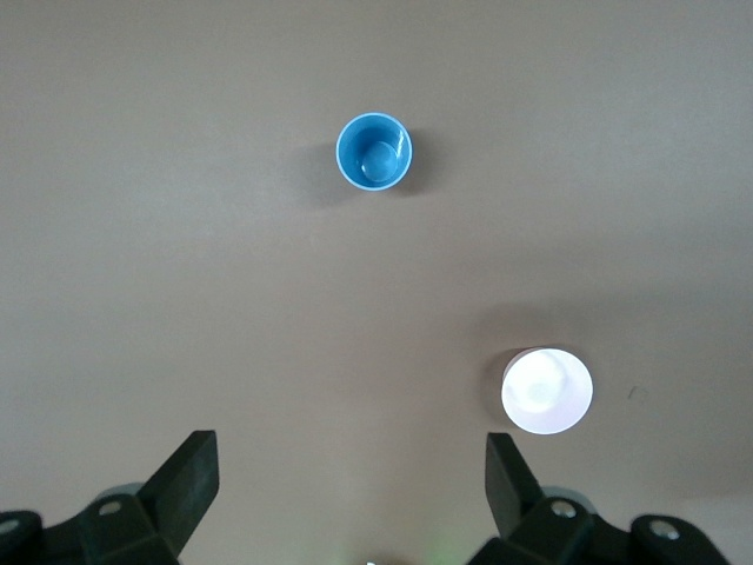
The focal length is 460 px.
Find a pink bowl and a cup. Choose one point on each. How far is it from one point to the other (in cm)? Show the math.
Pink bowl: at (547, 392), depth ≈ 63.1 cm
Cup: at (374, 152), depth ≈ 59.1 cm
Offset in the image plane ≈ 40.0 cm
Depth offset = 63.1 − 59.1 = 4.0 cm
Straight-line distance = √(offset in the image plane² + depth offset²) = √(40.0² + 4.0²) = 40.2 cm
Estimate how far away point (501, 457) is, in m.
0.13
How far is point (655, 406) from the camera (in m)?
0.64
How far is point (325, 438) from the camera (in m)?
0.66
